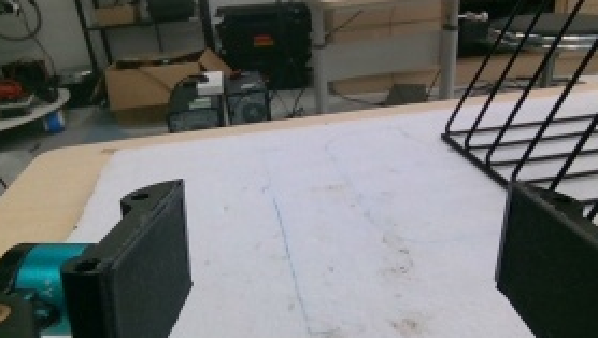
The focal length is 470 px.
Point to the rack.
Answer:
[596, 69]

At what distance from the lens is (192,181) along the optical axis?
1.166ft

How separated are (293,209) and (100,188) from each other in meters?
0.160

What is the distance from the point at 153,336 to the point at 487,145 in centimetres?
33.3

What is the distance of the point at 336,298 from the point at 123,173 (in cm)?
23.1

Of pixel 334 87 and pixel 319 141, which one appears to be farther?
pixel 334 87

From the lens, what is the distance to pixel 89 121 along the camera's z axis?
8.815 ft

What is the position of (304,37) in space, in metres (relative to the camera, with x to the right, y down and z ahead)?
(0.031, -0.747, 2.703)

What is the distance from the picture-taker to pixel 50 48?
2.964 metres

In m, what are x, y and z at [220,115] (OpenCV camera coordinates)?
(-0.258, -0.175, 1.546)

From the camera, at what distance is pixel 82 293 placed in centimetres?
6.7

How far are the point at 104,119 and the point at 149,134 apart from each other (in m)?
0.518

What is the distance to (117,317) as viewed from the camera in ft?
0.225

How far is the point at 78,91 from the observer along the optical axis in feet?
9.532

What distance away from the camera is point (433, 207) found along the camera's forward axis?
29.1 cm

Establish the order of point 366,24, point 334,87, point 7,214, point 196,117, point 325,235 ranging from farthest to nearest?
point 334,87 > point 366,24 > point 196,117 > point 7,214 > point 325,235

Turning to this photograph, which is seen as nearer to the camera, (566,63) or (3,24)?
(566,63)

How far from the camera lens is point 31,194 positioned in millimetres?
397
